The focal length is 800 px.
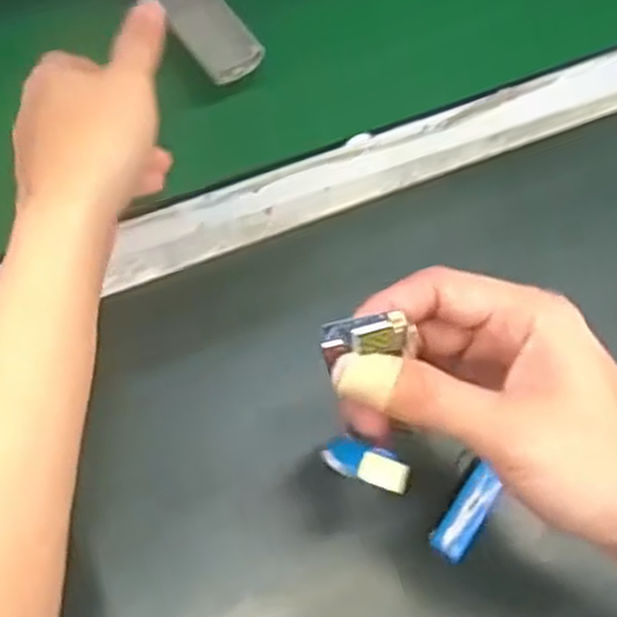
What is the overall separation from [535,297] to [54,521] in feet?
0.592

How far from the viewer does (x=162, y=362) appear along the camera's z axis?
43.4 cm

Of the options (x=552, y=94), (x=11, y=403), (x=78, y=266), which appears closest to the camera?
(x=11, y=403)

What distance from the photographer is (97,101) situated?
0.314m

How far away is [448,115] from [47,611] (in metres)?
0.344

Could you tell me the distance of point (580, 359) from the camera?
280mm

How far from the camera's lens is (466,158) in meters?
0.461

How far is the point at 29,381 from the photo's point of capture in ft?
0.853

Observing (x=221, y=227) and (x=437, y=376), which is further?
(x=221, y=227)

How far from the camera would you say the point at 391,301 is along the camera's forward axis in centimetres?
29.1

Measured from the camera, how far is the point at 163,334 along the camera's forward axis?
438 millimetres

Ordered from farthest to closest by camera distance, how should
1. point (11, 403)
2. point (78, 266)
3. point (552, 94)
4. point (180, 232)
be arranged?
1. point (552, 94)
2. point (180, 232)
3. point (78, 266)
4. point (11, 403)

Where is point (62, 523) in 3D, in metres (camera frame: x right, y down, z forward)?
(-0.083, 0.073, 0.262)

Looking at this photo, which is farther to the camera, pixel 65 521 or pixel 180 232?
pixel 180 232

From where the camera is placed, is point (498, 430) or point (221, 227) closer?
point (498, 430)

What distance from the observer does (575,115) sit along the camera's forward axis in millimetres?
478

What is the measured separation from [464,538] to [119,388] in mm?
187

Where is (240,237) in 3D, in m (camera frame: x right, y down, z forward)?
(-0.037, -0.038, 0.428)

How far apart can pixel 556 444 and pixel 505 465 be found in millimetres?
17

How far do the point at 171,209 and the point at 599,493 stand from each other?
250 millimetres

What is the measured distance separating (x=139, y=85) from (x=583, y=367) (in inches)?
8.06

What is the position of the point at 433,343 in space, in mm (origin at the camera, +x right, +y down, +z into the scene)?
(46, 13, 307)

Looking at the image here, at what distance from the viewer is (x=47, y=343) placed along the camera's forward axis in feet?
0.881
